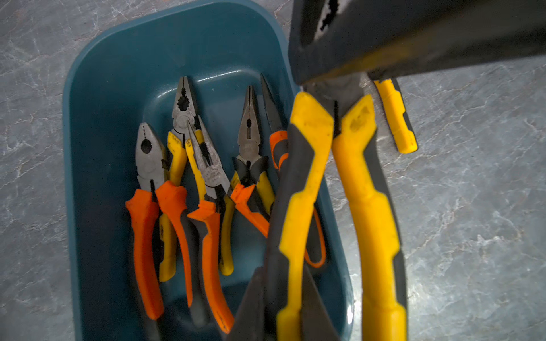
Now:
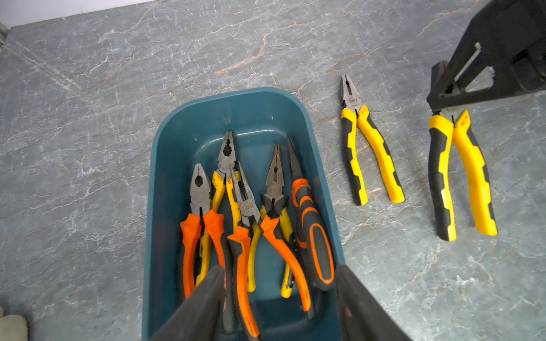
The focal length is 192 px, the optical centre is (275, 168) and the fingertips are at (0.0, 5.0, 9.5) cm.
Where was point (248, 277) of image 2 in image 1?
[222, 259]
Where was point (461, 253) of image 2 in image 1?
[485, 208]
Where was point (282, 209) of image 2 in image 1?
[260, 174]
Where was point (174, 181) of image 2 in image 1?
[116, 148]
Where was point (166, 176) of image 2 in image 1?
[104, 142]
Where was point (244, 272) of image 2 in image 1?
[213, 255]
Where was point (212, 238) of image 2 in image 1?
[170, 217]
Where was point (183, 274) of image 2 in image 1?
[134, 263]
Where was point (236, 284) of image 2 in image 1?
[202, 271]
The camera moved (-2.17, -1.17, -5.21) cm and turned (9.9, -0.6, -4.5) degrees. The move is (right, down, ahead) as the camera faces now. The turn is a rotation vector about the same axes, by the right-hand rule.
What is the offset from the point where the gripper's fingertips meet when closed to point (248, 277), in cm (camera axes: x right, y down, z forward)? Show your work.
Same point in image 1: (222, 259)
Lens distortion: small
Without the rotation = (222, 259) rotated by (-9.9, 0.6, 4.5) degrees = (210, 298)
Shift in x = 210 - 248 = -38 px
Pixels from centre = 210 - 275 = -65 px
Depth = (focal length · move right - pixels from centre · move ahead) / shift = (192 · (-2.17) - (-65) · (-5.21)) / (-38) = (-416.64 - 338.65) / (-38) = -755.29 / (-38) = 19.9 cm
Right of the camera ≈ -2.8 cm
Down from the camera ≈ 10.6 cm
Offset = (right, down, depth) - fingertips = (-2.8, 10.6, 19.9) - (0.0, 5.0, 9.5) = (-2.8, 5.6, 10.4) cm
Between the fingers? no
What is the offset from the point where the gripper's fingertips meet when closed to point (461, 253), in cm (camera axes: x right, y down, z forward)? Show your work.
Same point in image 1: (485, 208)
Lens distortion: small
Without the rotation = (485, 208) rotated by (-9.9, 0.6, 4.5) degrees = (497, 263)
Shift in x = 497 - 461 = 36 px
Pixels from centre = 497 - 275 = 222 px
Depth = (focal length · move right - pixels from centre · move ahead) / shift = (192 · (-2.17) - 222 · (-5.21)) / 36 = (-416.64 - (-1156.62)) / 36 = 739.98 / 36 = 20.6 cm
Right of the camera ≈ 20.1 cm
Down from the camera ≈ 8.6 cm
Offset = (right, down, depth) - fingertips = (20.1, 8.6, 20.6) - (0.0, 5.0, 9.5) = (20.1, 3.6, 11.1) cm
Between the fingers? no
